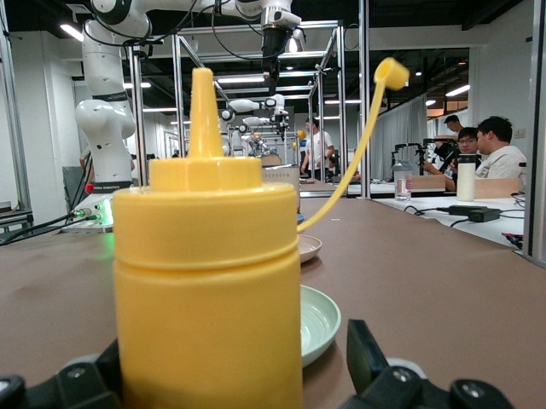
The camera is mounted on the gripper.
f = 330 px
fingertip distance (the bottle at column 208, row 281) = 3 inches
